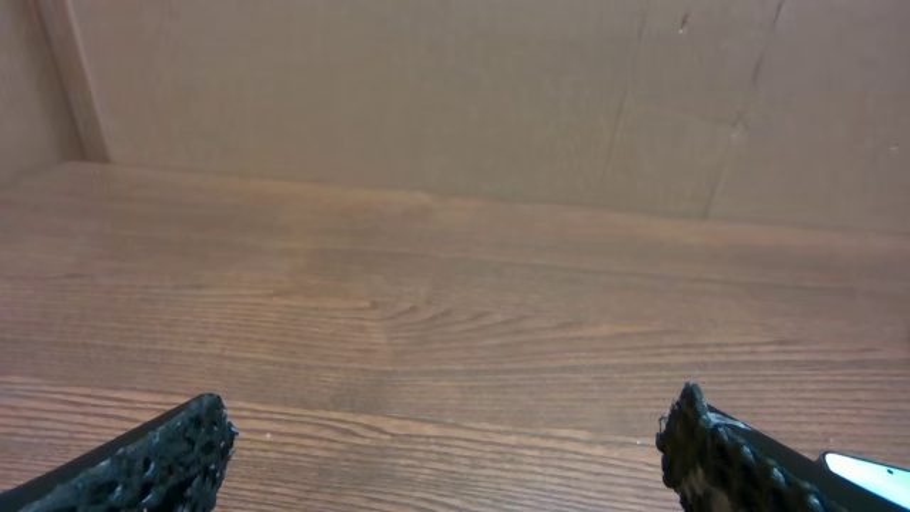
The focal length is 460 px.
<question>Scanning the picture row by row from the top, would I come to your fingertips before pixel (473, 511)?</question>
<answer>Yes.</answer>
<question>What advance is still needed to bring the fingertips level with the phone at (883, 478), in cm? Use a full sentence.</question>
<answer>The axial distance from the jaws to the phone at (883, 478) is 11.9 cm.</answer>
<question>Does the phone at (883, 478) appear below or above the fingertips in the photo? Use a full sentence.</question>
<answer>In the photo, the phone at (883, 478) is below the fingertips.</answer>
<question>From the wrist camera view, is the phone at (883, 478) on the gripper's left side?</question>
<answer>no</answer>
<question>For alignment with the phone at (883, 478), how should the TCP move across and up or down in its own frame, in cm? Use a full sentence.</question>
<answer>The sideways and vertical offset from the gripper's axis to the phone at (883, 478) is 25.8 cm to the right and 16.9 cm down.</answer>
